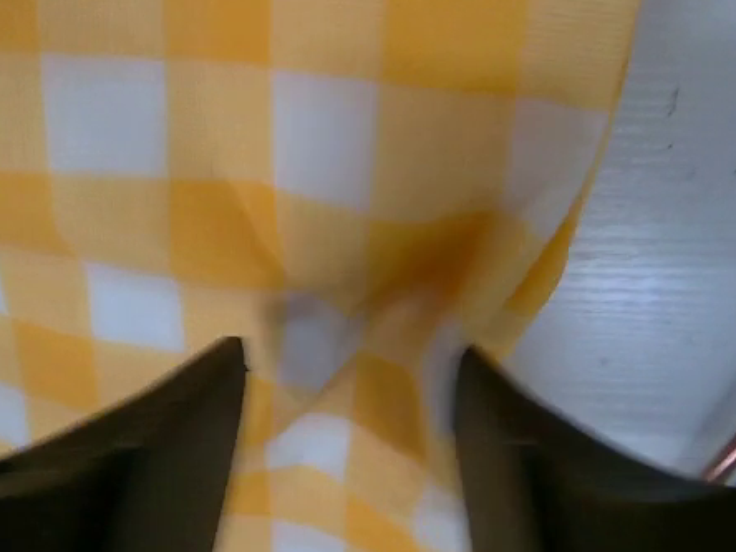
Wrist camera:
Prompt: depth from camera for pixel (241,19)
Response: 13.6 centimetres

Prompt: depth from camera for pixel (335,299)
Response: 16.5 centimetres

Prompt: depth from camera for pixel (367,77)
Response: 13.6 centimetres

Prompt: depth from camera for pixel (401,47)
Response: 13.1 centimetres

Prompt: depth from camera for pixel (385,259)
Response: 15.7 centimetres

